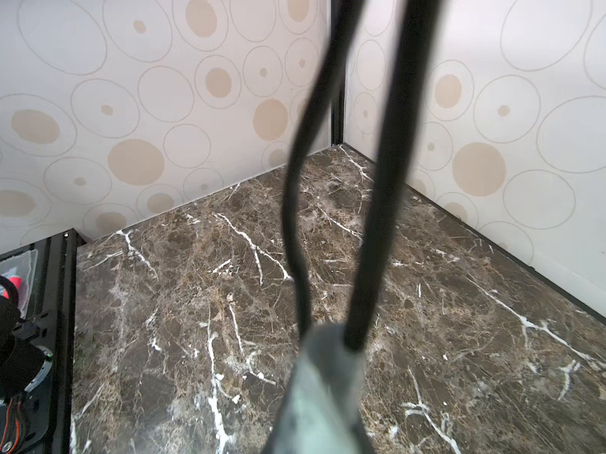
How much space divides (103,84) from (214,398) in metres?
0.551

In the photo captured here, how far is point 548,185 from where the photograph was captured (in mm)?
401

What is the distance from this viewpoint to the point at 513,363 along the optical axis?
0.344 metres

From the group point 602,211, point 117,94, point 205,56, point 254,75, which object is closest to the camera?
point 602,211

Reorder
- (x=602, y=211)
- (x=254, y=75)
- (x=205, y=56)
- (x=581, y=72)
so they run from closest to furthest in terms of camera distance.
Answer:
(x=581, y=72) < (x=602, y=211) < (x=205, y=56) < (x=254, y=75)

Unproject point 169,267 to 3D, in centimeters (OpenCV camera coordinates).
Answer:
(-25.6, 7.3, 51.1)

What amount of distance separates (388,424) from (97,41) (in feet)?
2.371

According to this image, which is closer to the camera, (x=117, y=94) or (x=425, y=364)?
(x=425, y=364)

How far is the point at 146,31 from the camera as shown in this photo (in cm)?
48.7

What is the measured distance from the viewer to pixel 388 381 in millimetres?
346

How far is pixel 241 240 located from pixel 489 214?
51.9 cm

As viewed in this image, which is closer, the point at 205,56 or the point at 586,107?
the point at 586,107

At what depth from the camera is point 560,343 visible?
1.167ft

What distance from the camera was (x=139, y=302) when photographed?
466mm

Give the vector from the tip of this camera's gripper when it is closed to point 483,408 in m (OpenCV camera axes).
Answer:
(0.226, 0.168, 0.220)

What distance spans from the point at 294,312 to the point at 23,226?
58.9 centimetres

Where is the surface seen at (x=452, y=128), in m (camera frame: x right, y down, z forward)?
(0.310, -0.192, 0.508)

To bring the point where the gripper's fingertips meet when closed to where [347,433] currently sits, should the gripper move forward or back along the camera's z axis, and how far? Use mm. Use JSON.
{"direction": "back", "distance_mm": 34}

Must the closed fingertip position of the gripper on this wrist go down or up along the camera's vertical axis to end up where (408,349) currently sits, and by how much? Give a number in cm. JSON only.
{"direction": "down", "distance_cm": 12.0}

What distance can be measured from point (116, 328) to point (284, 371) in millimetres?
287

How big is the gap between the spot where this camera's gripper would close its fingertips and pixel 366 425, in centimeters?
29.7

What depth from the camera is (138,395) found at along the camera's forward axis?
1.203 feet

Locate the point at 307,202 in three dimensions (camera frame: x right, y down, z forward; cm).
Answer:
(1.4, -5.5, 61.0)

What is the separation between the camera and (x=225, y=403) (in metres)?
0.349

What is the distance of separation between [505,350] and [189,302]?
0.503 m

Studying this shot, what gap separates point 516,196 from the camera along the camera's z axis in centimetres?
45.0
